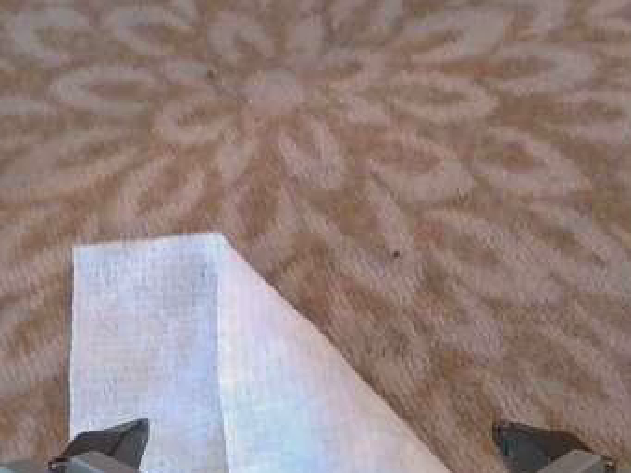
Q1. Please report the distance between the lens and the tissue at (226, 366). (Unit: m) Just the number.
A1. 0.274

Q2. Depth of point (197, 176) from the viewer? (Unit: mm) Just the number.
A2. 347

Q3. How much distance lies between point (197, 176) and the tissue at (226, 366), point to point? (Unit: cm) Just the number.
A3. 10.9

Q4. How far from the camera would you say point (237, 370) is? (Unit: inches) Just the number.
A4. 10.8

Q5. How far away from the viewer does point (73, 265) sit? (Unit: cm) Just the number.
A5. 31.6

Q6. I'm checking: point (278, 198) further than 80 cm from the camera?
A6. No.

